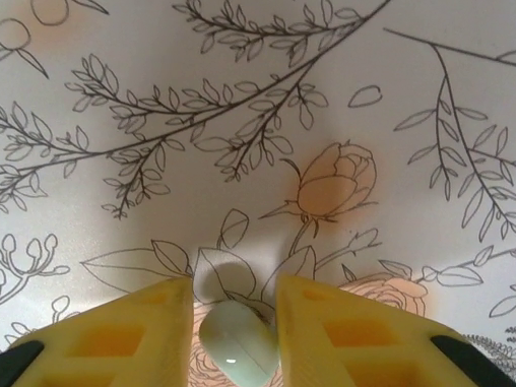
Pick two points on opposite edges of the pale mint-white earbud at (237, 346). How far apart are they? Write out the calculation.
Physical size ≈ 1.4 cm
Edge pixels: (218, 365), (264, 323)
Apparent size = sqrt((264 - 218)^2 + (365 - 323)^2) = 62 px
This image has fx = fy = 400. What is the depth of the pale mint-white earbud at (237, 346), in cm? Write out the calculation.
Distance from the camera = focal length * physical size / apparent size = 400 * 1.4 / 62 = 9.0 cm
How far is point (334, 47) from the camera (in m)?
0.077
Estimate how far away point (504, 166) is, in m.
0.087
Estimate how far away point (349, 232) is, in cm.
9.1
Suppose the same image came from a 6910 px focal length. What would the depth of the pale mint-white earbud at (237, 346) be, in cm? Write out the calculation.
Distance from the camera = focal length * physical size / apparent size = 6910 * 1.4 / 62 = 156.0 cm
